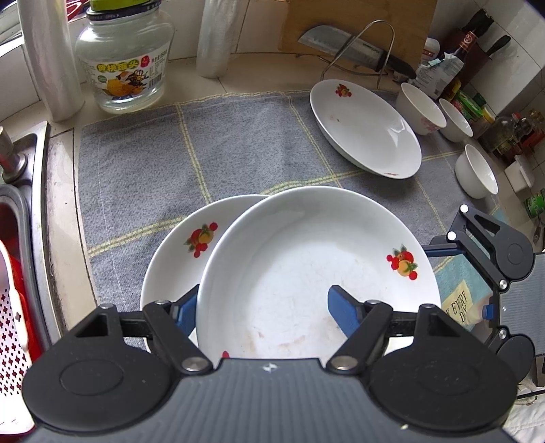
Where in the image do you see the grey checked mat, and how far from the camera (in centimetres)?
(238, 143), 26.1 cm
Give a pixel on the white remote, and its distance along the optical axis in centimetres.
Not in this picture
